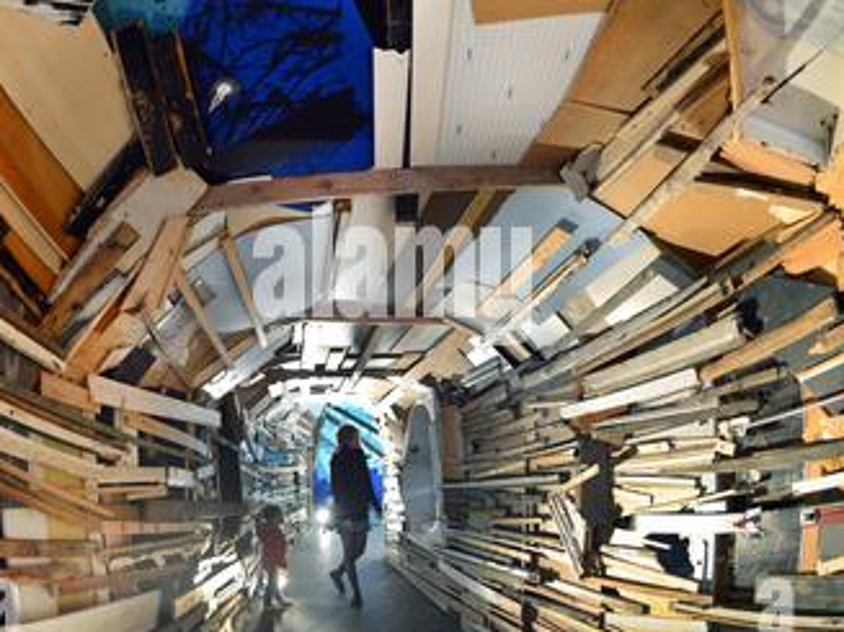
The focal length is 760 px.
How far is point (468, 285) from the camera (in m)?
4.468
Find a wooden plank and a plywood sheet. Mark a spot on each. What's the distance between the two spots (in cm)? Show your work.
Wooden plank: at (372, 187), depth: about 377.0 cm
Plywood sheet: at (703, 207), depth: about 344.2 cm
Offset in the image plane: about 152.0 cm
Depth offset = 377.0 - 344.2 = 32.8 cm
Total distance = sqrt(offset in the image plane^2 + depth offset^2) = sqrt(152.0^2 + 32.8^2) = 155.5 cm
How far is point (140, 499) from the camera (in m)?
3.649
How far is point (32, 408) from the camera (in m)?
3.375
